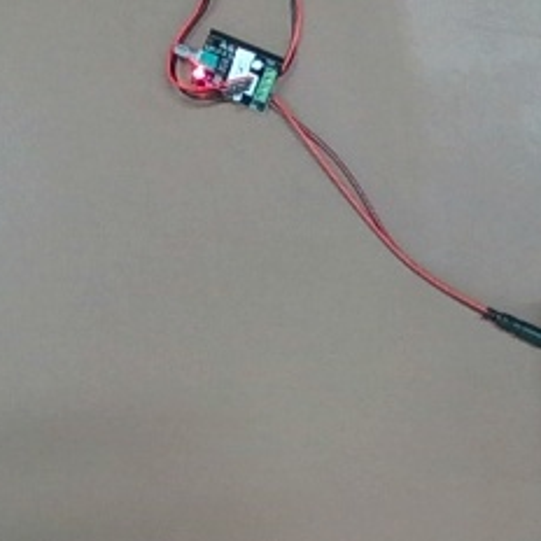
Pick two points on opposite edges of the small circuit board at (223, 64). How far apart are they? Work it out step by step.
Physical size ≈ 5.1 cm
Endpoints: (197, 53), (274, 87)
Size in pixels = √((274 − 197)² + (87 − 53)²) = 84 px
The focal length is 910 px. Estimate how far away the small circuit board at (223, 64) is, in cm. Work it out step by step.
Distance from the camera = focal length × physical size / size in pixels = 910 × 5.1 / 84 = 55.2 cm
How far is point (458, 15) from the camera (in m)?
0.55
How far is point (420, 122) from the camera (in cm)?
55.7
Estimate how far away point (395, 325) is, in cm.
57.6
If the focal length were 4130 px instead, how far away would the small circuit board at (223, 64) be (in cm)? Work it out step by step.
Distance from the camera = focal length × physical size / size in pixels = 4130 × 5.1 / 84 = 250.8 cm
